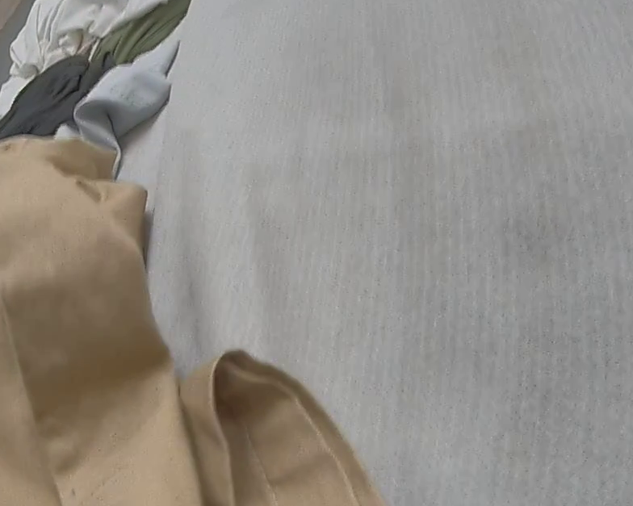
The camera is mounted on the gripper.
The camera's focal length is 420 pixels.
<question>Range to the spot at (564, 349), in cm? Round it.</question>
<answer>That's 8cm.</answer>
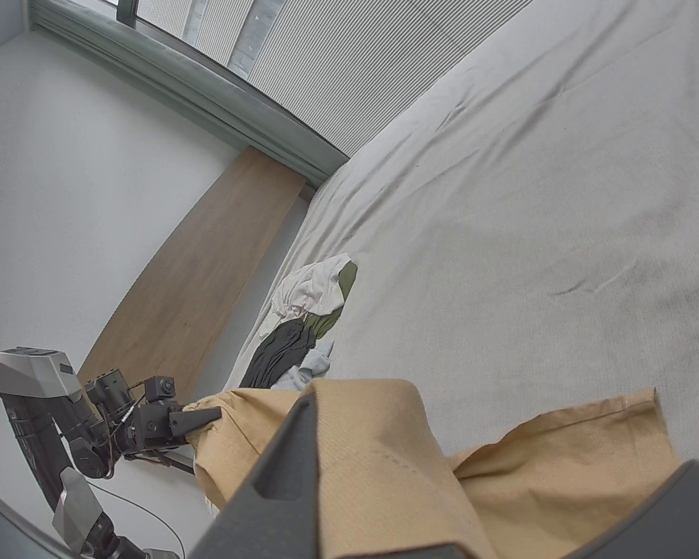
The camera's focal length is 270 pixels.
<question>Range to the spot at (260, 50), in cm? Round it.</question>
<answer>That's 95cm.</answer>
